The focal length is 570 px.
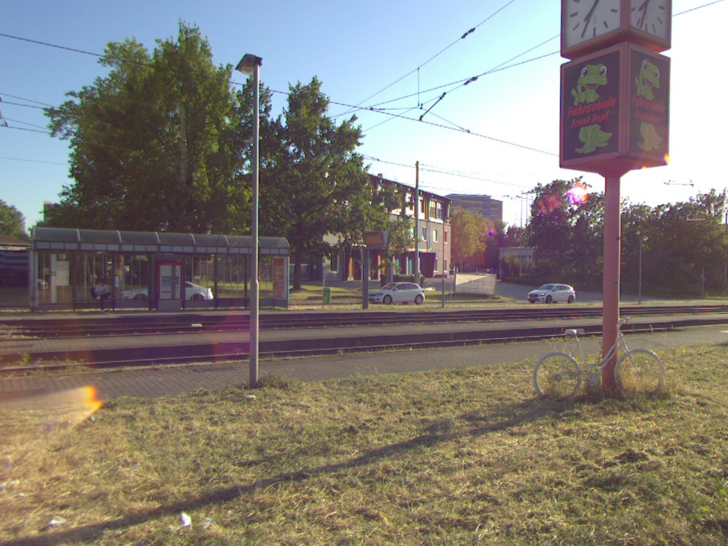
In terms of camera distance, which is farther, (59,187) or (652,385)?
(59,187)

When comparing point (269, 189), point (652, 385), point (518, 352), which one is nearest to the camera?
point (652, 385)

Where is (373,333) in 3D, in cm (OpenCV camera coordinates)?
(28, 157, 1518)

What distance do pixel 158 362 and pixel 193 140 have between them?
32.1 m

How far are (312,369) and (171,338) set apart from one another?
4.75 m

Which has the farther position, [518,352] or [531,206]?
[531,206]

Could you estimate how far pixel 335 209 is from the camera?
3999cm

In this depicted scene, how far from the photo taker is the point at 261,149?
3773cm

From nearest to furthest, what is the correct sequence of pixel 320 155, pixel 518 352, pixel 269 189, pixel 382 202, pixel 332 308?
pixel 518 352, pixel 332 308, pixel 320 155, pixel 269 189, pixel 382 202

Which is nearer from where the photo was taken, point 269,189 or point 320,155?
point 320,155

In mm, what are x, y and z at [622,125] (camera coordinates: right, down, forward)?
(3103, -1693, 6720)

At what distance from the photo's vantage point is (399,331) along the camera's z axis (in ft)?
51.2

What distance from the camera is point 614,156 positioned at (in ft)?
23.2

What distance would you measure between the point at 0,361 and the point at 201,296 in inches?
580

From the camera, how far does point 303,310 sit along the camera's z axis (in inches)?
892

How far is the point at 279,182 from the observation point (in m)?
41.9

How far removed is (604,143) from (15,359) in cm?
1031

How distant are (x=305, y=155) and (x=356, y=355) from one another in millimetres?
33432

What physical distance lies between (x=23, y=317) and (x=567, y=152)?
16836 mm

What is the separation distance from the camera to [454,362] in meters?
9.58

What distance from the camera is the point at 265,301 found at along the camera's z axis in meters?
26.4

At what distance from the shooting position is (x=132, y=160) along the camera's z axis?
3527cm

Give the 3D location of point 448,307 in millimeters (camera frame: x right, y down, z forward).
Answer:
(4007, 1596, 26918)
